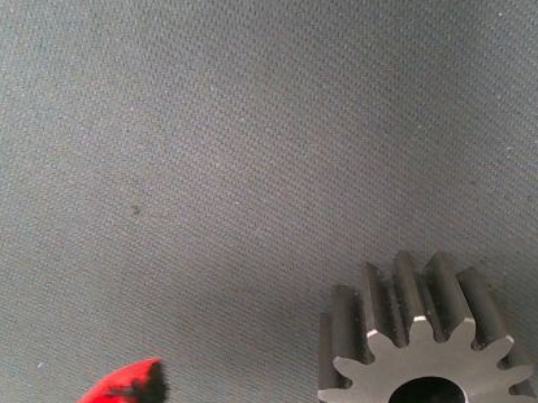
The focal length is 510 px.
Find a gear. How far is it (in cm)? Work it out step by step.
Position in the image: (424, 371)
Edge pixels: (320, 365), (532, 365)
Size in the image = 532 - 320 = 212 px
Actual size: about 4.1 cm
Distance from the camera = focal length * actual size / size in the image = 510 * 4.1 / 212 = 9.9 cm
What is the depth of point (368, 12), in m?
0.089
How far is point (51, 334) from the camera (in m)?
0.122
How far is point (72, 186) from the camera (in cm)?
10.4
